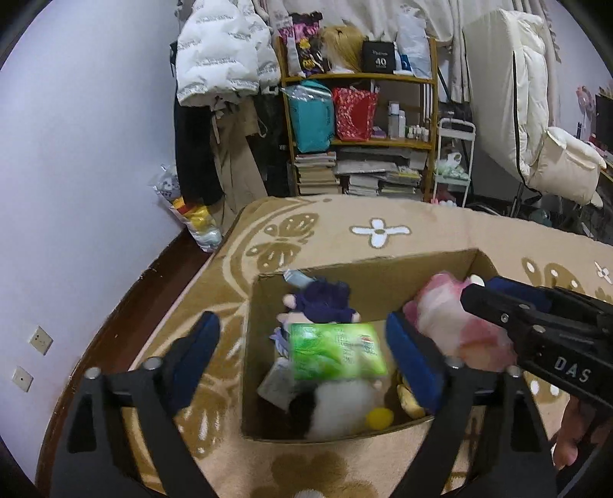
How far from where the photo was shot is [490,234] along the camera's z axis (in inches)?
15.39

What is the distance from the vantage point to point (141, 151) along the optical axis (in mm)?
808

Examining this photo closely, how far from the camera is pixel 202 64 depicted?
0.529 m

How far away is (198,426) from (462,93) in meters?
1.466

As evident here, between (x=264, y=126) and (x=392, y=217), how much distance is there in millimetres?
867

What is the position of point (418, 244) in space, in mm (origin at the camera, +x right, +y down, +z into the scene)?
(201, -10, 379)

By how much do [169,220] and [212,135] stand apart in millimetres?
491

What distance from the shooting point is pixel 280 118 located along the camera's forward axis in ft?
3.408

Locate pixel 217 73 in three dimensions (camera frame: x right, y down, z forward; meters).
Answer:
(-0.270, -0.556, 0.553)

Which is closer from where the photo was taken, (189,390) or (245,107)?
(189,390)

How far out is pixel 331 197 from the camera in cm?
56.7

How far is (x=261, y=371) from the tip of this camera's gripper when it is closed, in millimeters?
87

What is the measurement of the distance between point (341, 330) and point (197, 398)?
0.194 m

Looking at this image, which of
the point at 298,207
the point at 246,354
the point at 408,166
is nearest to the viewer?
the point at 246,354

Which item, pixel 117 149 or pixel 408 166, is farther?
pixel 408 166

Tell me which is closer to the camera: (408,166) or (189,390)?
(189,390)

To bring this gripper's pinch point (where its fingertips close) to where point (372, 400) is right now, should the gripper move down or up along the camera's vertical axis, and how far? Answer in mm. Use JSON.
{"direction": "down", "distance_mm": 69}

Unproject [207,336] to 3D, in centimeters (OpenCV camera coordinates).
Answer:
(-4.1, 3.8, 9.2)

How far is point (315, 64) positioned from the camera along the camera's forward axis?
793mm

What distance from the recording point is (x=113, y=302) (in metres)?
0.764

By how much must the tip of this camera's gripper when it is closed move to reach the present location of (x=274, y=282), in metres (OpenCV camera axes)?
(-0.026, -0.006, 0.082)

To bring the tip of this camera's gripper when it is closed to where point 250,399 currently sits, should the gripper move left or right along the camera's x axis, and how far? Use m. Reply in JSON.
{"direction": "left", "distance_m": 0.036}

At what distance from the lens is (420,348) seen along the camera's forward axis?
77 mm

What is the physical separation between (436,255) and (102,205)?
3.474 feet

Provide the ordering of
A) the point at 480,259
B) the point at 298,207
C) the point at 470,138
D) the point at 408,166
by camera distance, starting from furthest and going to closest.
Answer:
the point at 408,166
the point at 470,138
the point at 298,207
the point at 480,259

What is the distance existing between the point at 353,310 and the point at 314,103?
0.907 m

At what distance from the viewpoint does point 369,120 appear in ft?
2.977
